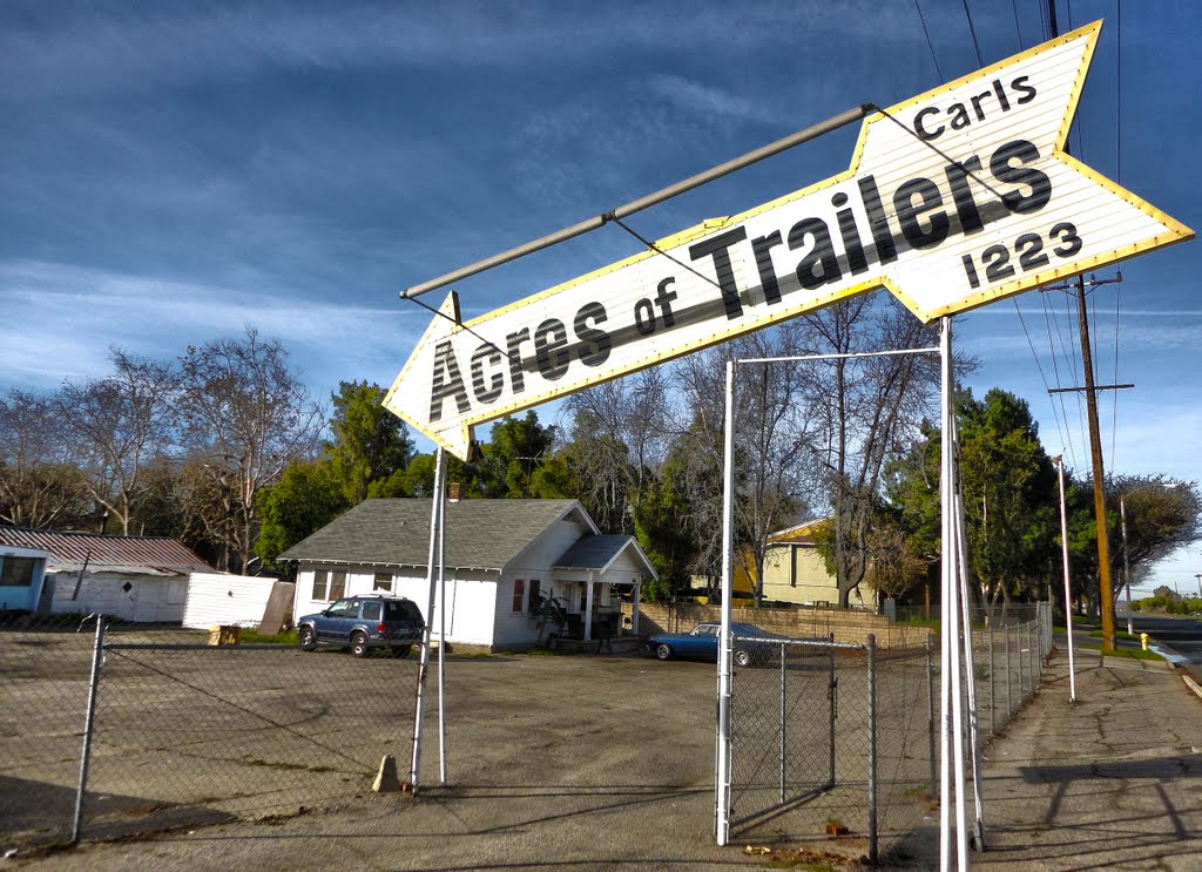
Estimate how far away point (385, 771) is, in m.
7.746
